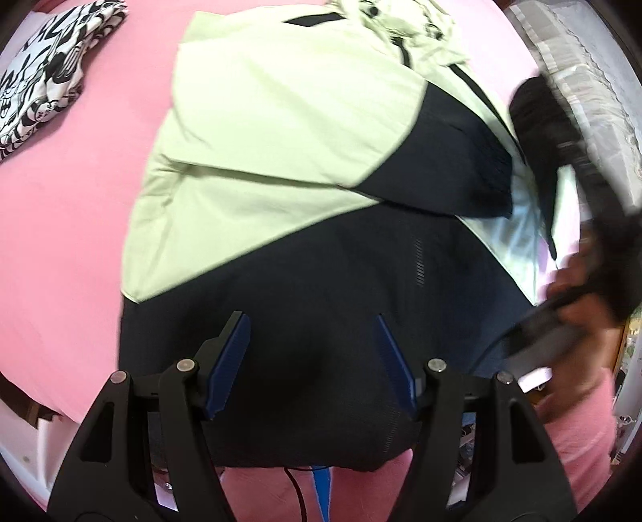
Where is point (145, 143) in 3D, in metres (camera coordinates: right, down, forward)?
(-0.213, -0.140, 0.234)

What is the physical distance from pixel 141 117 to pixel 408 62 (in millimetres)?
402

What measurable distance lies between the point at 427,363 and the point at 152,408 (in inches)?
4.10

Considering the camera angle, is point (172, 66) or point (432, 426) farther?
point (172, 66)

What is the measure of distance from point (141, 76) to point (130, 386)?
0.412 m

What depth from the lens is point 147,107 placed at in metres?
0.233

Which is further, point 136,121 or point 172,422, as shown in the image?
point 136,121

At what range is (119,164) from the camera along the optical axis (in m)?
0.226

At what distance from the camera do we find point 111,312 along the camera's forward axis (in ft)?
0.719

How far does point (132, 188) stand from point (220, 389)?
0.897 ft

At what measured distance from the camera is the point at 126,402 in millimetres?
53

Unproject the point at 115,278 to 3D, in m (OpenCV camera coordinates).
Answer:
(-0.237, 0.029, 0.223)

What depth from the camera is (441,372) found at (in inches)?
2.87

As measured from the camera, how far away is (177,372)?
70 millimetres

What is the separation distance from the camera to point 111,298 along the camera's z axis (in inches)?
8.66

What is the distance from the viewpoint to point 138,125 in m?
0.231

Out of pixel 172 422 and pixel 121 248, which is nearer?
pixel 172 422

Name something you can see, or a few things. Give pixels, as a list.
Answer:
- pink bed [72,241]
- folded black-and-white patterned garment [40,80]
